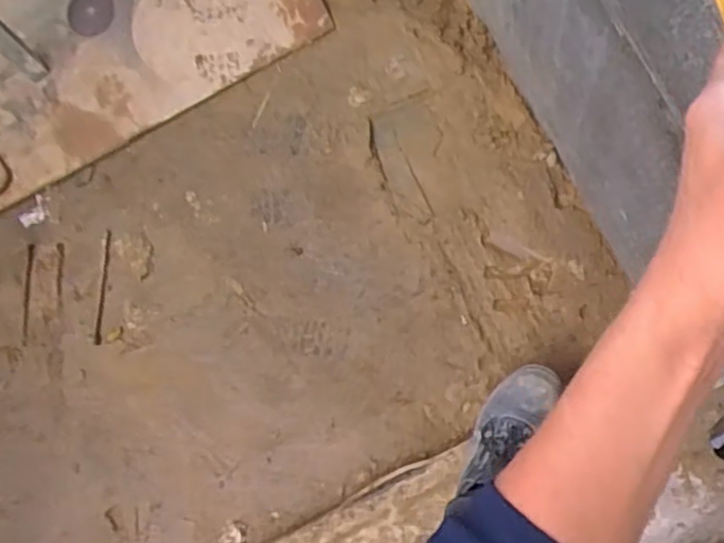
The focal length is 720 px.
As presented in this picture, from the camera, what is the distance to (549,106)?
46.64 inches

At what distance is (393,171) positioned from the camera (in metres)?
1.35

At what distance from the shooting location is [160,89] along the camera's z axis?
1.46 metres

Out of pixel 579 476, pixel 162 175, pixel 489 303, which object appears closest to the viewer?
pixel 579 476

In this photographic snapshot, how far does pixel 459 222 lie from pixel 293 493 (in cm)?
58.8

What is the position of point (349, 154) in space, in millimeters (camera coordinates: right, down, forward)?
(-22, -218, 1369)

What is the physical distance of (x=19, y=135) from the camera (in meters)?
1.56

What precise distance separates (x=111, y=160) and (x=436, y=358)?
0.77 m

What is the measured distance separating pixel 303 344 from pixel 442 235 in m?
0.33

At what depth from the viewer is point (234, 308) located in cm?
137.8

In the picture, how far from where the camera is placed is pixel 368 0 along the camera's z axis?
1.39m

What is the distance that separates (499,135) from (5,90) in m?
1.05

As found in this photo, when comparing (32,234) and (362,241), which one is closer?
(362,241)

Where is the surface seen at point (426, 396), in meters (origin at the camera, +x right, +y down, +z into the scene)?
(0.117, 0.225, 1.274)

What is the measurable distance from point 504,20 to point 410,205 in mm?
354

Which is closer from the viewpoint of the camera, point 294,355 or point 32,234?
point 294,355

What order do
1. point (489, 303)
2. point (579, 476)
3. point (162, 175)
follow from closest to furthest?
point (579, 476)
point (489, 303)
point (162, 175)

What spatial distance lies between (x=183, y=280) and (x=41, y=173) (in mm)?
372

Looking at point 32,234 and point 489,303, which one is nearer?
point 489,303

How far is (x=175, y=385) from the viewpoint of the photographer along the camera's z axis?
1.38 m

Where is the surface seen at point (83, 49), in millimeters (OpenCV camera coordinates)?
(-558, -444, 1521)

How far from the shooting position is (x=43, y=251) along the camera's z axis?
1.53 metres

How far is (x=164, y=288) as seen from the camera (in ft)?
4.71
